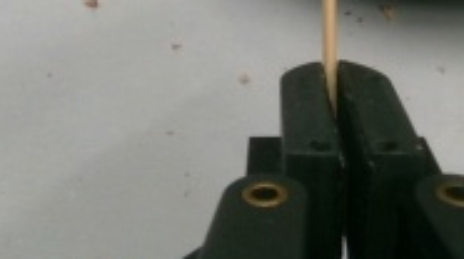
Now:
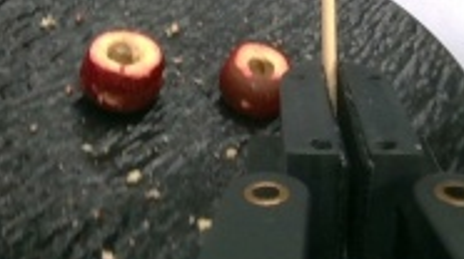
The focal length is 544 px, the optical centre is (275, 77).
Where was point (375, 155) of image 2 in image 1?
on the gripper
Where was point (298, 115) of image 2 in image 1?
on the gripper
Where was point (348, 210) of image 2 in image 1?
on the gripper
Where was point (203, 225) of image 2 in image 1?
out of view
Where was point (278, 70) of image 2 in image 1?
out of view
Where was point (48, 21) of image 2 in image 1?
out of view
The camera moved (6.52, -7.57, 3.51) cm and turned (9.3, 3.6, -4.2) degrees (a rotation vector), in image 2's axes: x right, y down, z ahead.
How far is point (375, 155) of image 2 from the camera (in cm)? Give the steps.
Same point in image 1: it moves with the camera, so can't triangulate
Depth ≈ 7.5 cm
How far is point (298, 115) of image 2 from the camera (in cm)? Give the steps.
Same point in image 1: it moves with the camera, so can't triangulate
Depth ≈ 8.8 cm
